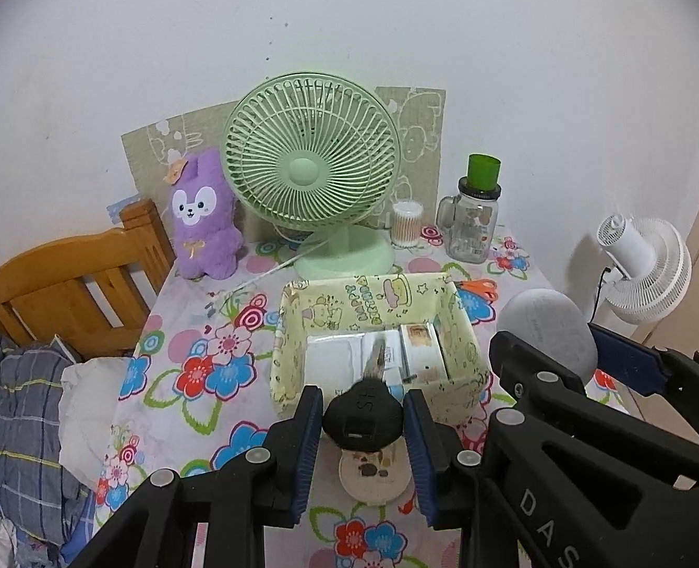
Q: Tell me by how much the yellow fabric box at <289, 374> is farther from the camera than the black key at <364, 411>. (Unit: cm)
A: 19.3 cm
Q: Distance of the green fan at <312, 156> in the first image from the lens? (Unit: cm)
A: 32.8 cm
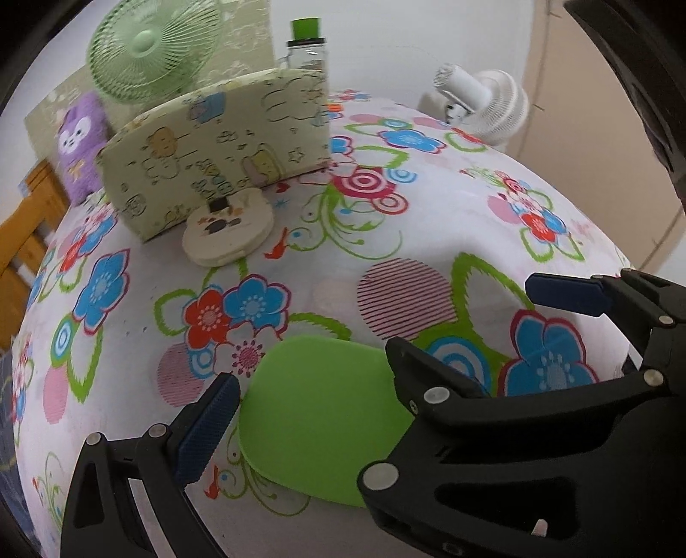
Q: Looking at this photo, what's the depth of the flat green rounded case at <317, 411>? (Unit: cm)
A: 10.4 cm
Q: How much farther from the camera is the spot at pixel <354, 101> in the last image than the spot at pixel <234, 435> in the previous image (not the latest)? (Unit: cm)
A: 7.6 cm
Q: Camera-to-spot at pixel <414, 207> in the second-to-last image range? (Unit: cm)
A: 55.9 cm
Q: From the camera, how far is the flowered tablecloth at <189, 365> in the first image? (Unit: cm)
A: 40.4 cm
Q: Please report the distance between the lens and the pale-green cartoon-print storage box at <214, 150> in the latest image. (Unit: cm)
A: 16.0 cm
